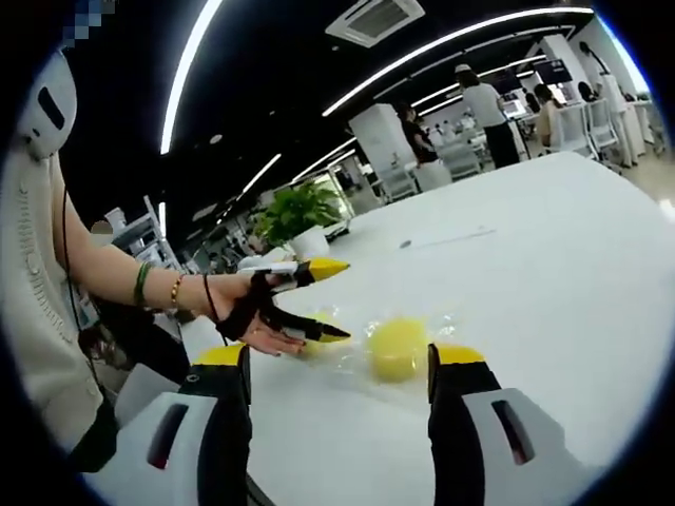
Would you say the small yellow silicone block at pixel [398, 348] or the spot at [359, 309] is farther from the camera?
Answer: spot at [359, 309]
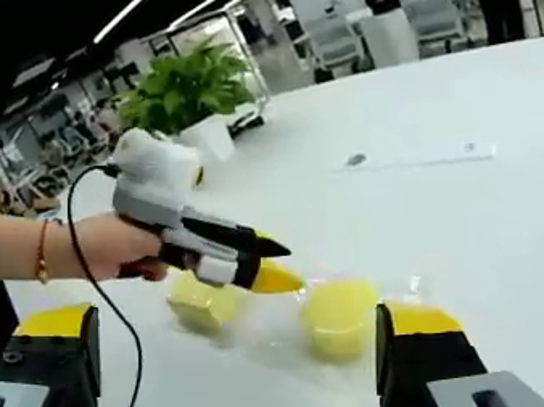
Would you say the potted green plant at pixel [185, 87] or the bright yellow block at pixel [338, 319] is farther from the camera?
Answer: potted green plant
